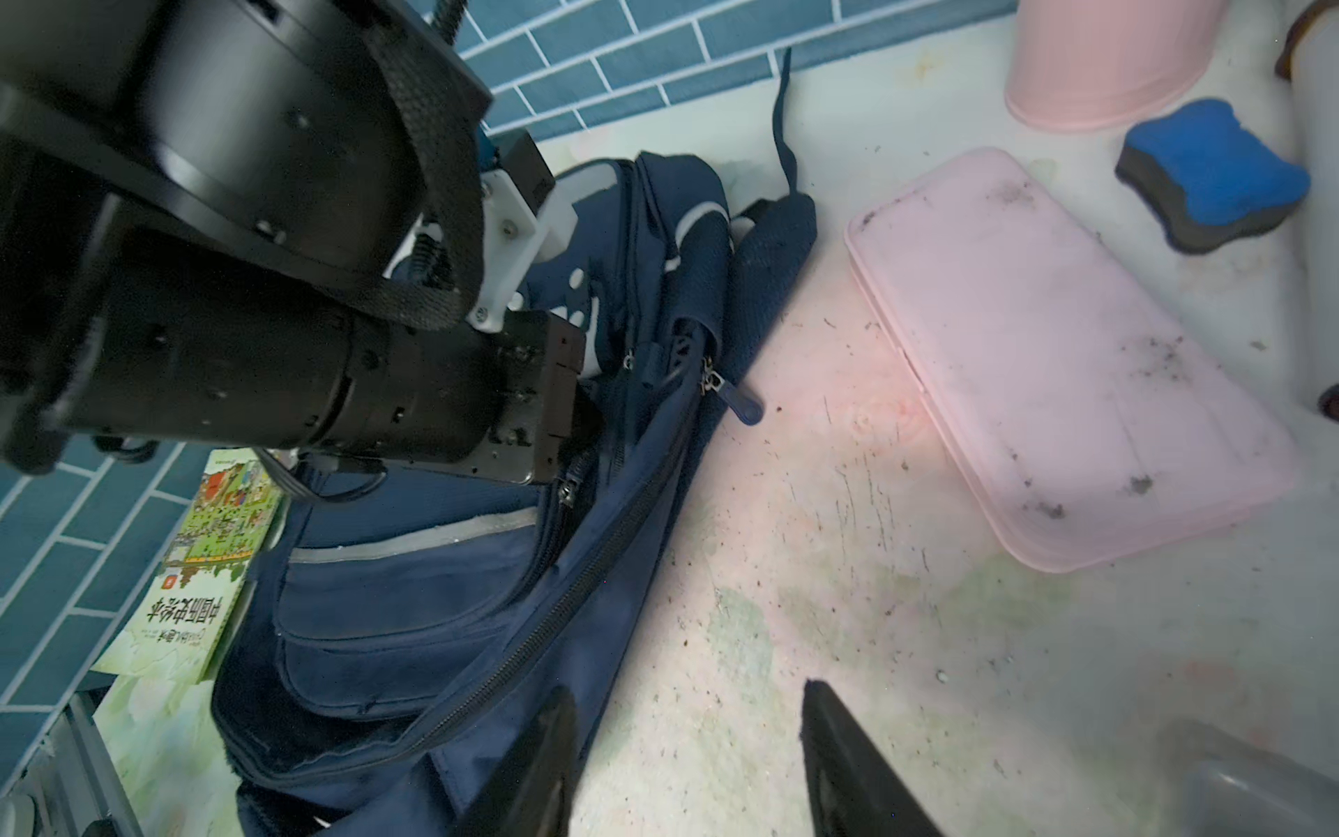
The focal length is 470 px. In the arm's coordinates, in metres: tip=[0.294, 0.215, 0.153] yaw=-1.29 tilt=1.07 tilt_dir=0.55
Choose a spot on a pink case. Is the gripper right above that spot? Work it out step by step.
Pink case: pixel (1065, 363)
Where the gripper would land: (820, 725)
Error right in the image ≈ 0.125 m
Error up in the image ≈ 0.119 m
Image right, in the arm's axes = (cos(yaw), sin(yaw)) = (cos(-1.29), sin(-1.29)) = (0.277, -0.961)
Image up, in the arm's axes = (-sin(yaw), cos(yaw)) = (0.961, 0.277)
Move = error right × image right + error up × image up = 0.125 × (0.277, -0.961) + 0.119 × (0.961, 0.277) = (0.149, -0.087) m
New position = tip + move = (0.294, 0.215) + (0.149, -0.087) = (0.443, 0.128) m
Distance to move = √(0.149² + (-0.087)²) = 0.173 m
Lined up (within 0.02 m)? 0.173 ≥ 0.02, so no
